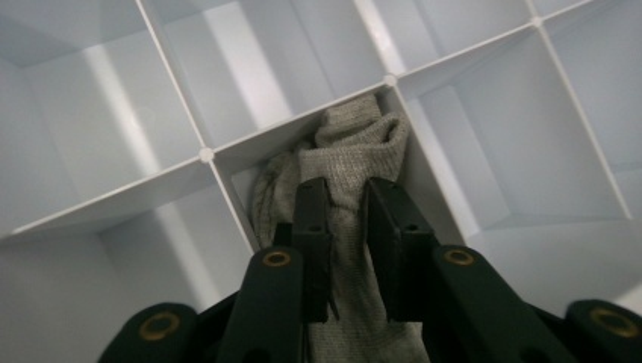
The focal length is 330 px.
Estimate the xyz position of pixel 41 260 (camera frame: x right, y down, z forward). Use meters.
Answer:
(-0.082, 0.023, 0.096)

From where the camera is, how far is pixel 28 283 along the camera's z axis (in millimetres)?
88

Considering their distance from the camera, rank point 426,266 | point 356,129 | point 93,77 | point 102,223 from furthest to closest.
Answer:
point 93,77, point 102,223, point 356,129, point 426,266

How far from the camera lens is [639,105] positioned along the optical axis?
14.3 cm

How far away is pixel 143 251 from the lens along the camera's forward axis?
13.2 cm

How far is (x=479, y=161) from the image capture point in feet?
0.53

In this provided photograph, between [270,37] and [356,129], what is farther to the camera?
[270,37]

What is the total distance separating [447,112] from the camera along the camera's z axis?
16.1 centimetres

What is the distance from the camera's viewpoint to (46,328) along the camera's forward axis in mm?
87

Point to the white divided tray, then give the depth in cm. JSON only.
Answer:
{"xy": [114, 201], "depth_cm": 9.2}

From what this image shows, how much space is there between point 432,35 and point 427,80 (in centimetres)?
5.0

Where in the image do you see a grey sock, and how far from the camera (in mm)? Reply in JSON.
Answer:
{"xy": [356, 144], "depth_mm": 89}

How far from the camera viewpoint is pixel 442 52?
0.16 metres

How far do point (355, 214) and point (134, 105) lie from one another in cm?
10.7

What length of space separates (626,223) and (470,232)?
0.06m

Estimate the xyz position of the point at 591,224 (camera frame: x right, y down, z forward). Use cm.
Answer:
(9.8, 1.6, 11.9)

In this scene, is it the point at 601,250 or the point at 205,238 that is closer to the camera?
the point at 601,250

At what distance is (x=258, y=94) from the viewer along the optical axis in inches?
5.74

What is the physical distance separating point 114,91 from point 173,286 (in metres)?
0.08
